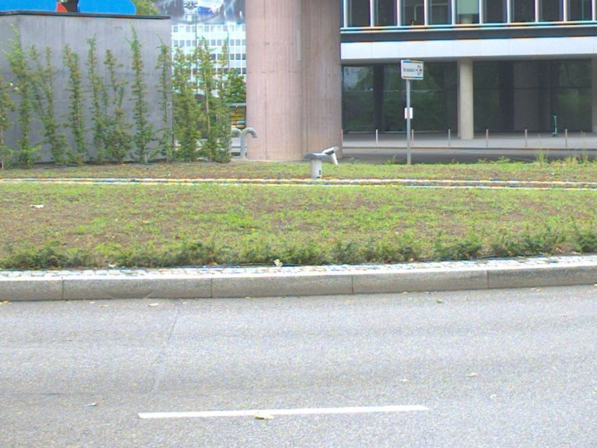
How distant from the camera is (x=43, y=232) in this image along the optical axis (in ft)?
72.8

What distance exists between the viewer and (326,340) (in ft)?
51.7

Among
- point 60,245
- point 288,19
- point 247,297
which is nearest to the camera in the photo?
point 247,297

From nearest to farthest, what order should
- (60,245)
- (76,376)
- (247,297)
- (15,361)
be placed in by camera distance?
(76,376)
(15,361)
(247,297)
(60,245)

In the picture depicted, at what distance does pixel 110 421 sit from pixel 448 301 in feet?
23.2

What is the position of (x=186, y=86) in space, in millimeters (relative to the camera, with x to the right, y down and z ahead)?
(-1772, -2172, 35604)

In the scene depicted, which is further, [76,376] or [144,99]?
[144,99]

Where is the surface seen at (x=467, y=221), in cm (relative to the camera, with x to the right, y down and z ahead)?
(177, -2, 2335)

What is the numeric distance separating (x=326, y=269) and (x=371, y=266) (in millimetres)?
458

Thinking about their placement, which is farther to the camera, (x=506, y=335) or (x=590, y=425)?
(x=506, y=335)

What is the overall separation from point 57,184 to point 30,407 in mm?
15958

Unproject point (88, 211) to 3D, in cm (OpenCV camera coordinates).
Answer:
(-220, -13, 2363)

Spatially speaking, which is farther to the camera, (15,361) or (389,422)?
(15,361)

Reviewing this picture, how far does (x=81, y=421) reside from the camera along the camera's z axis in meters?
11.8

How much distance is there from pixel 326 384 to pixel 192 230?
351 inches

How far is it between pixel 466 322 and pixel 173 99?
19777mm

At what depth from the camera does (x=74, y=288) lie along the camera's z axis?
1850 cm

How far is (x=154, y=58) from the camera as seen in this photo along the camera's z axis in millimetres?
35280

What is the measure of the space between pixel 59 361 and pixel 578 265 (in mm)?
7405

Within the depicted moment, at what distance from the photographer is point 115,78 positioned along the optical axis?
3478 cm

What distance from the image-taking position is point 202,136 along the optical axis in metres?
35.7

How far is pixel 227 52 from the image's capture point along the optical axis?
36.6 m

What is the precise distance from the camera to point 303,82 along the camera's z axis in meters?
79.8
